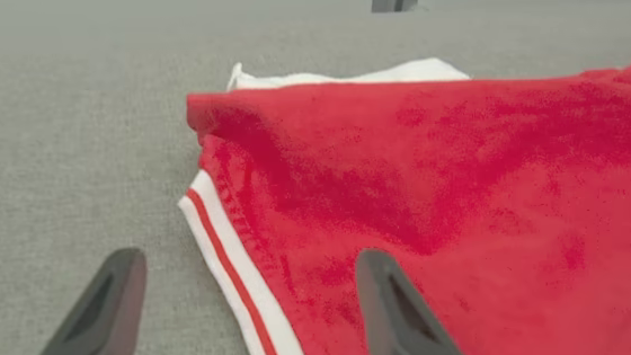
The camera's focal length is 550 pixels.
* **the surface at (x=468, y=250)-to-surface at (x=28, y=175) depth gap:** 4 centimetres
* **the surface at (x=242, y=162)-to-surface at (x=126, y=132) depth gap:** 5 centimetres
* **3D dist the surface at (x=468, y=250) to the surface at (x=329, y=219):** 5 centimetres
* **the surface at (x=90, y=232) camera depth:** 20 centimetres
